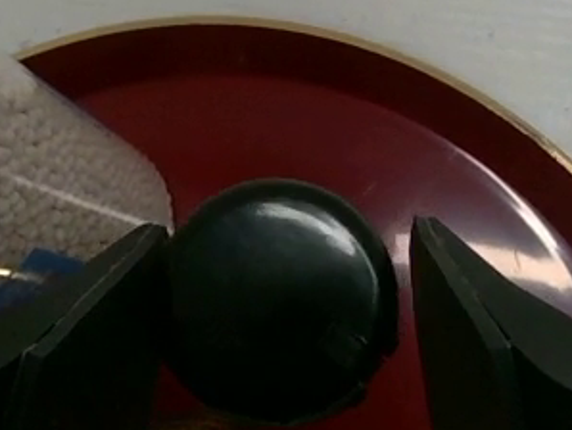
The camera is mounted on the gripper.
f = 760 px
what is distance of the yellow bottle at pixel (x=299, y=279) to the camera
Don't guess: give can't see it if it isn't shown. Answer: can't see it
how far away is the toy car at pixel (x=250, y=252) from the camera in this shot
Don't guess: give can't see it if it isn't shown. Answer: can't see it
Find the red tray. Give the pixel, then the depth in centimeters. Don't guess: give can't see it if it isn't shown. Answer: (x=561, y=194), 21.6 centimeters
